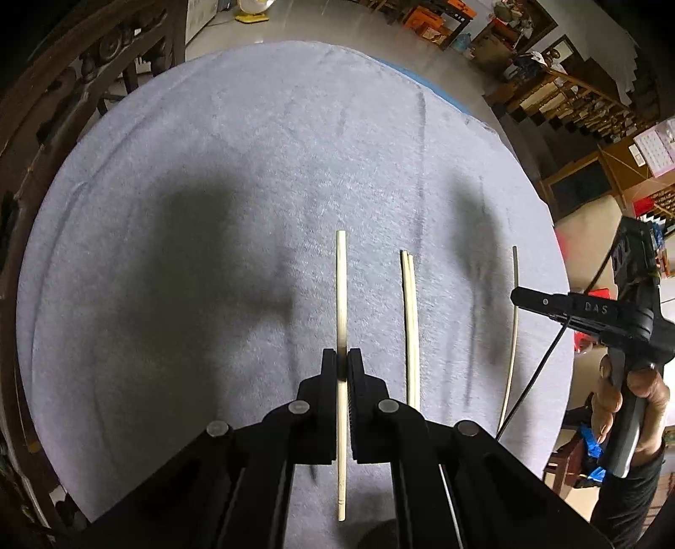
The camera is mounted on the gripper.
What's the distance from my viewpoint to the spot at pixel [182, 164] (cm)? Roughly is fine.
Approximately 17 centimetres.
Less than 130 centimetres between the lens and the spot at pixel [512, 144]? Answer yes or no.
No
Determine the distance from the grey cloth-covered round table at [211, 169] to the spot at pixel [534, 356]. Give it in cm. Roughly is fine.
Estimated: 52 centimetres.
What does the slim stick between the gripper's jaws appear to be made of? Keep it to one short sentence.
It appears to be made of pale wood or bamboo.
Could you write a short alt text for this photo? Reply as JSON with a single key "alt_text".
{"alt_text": "A black gripper holds a thin pale stick above a grey cloth, with more sticks lying nearby and a hand holding a second black gripper at the right."}
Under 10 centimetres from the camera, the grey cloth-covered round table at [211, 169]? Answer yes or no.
No
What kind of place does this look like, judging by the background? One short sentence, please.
It looks like a room inside a home, with a shiny floor, wooden furniture and a staircase railing.
